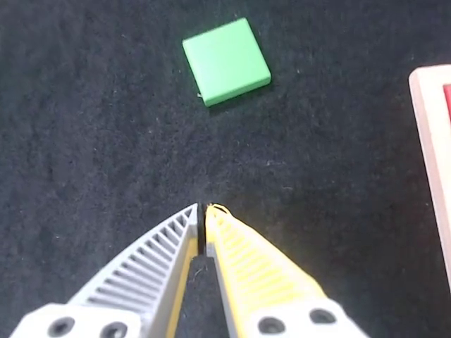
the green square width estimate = 3.5cm.
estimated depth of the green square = 15.7cm.
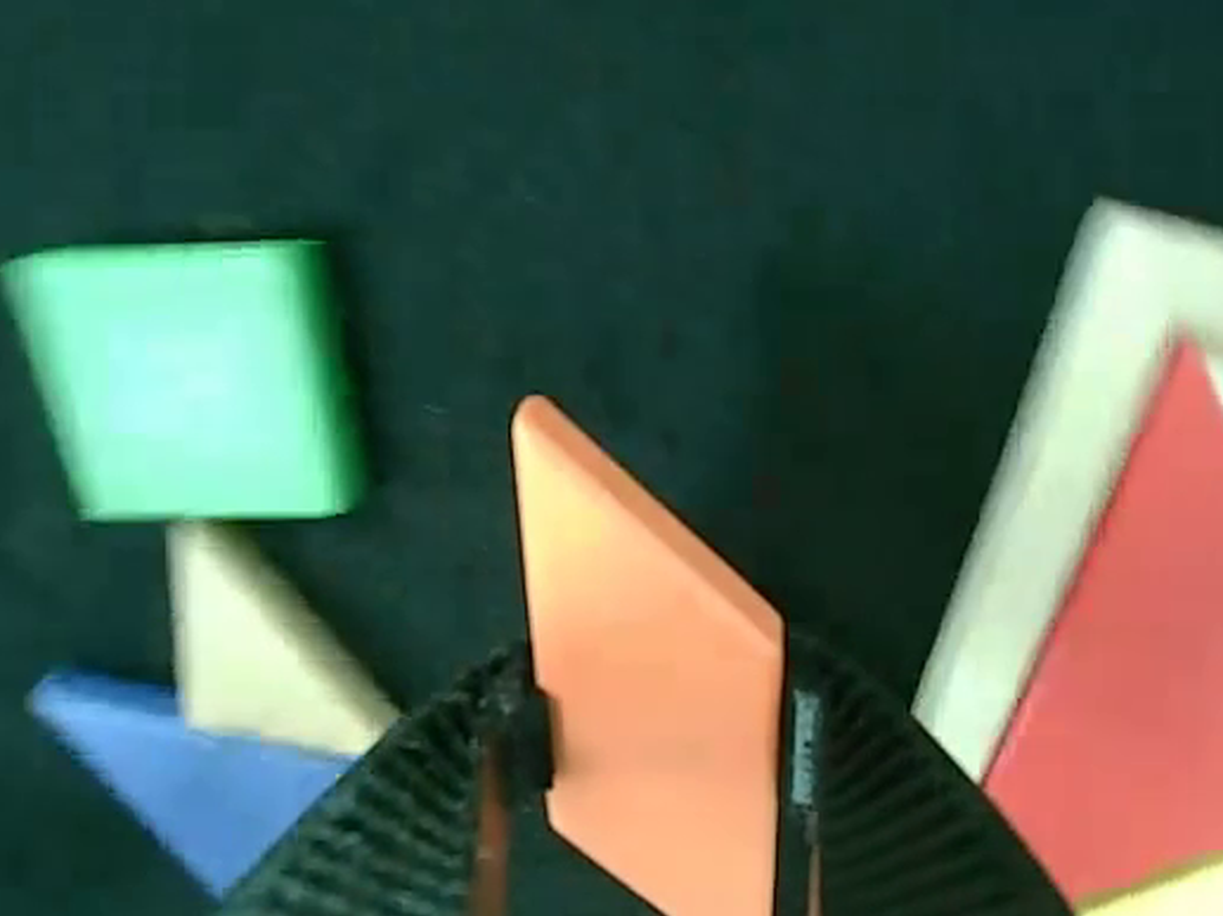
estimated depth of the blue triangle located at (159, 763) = 17.5cm.
